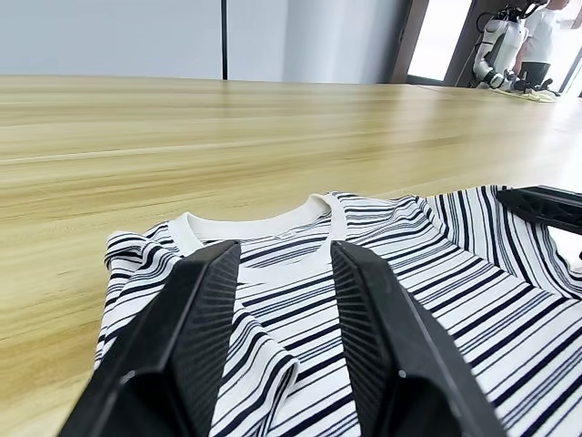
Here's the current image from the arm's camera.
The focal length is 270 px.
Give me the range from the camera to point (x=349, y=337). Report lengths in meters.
Somewhere near 0.075 m.

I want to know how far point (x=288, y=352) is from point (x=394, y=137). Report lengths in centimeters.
I get 52.4 cm.

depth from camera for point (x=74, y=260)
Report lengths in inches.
It's 7.8 in away.

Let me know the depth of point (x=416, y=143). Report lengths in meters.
Close to 0.531 m.

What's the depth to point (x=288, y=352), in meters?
0.143 m.

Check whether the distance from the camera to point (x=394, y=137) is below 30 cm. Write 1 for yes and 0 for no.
0

